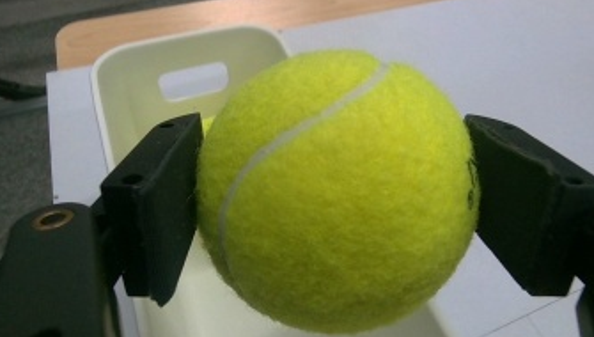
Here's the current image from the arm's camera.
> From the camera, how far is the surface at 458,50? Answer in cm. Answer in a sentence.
The surface at 458,50 lies at roughly 36.4 cm from the camera.
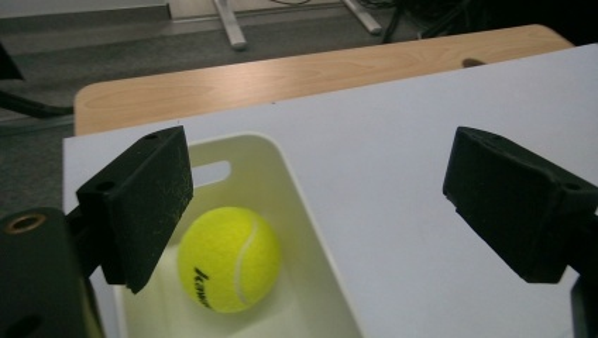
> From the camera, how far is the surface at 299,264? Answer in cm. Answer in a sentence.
The surface at 299,264 lies at roughly 19.4 cm from the camera.
